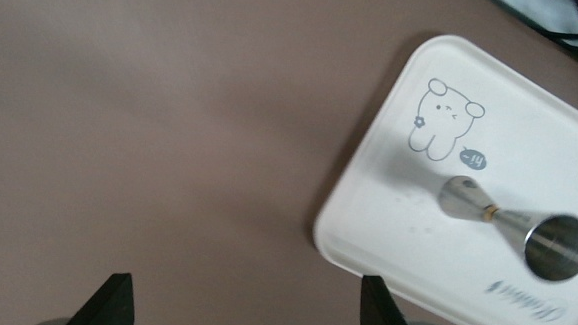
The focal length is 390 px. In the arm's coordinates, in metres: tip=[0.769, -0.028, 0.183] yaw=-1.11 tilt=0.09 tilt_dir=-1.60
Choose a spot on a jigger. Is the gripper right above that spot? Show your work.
Jigger: at (551, 240)
Going straight down, the gripper lands at: (243, 197)
Offset right in the image ≈ 0.203 m
Offset up in the image ≈ -0.011 m
Image right, in the arm's axes = (cos(yaw), sin(yaw)) = (cos(-1.11), sin(-1.11)) = (0.445, -0.896)
Image up, in the arm's axes = (-sin(yaw), cos(yaw)) = (0.896, 0.445)
Move = offset right × image right + offset up × image up = 0.203 × (0.445, -0.896) + (-0.011) × (0.896, 0.445) = (0.080, -0.187) m
New position = tip + move = (0.769, -0.028) + (0.080, -0.187) = (0.849, -0.215) m
Distance to move = √(0.080² + (-0.187)²) = 0.203 m
Lined up (within 0.02 m)? 0.203 ≥ 0.02, so no
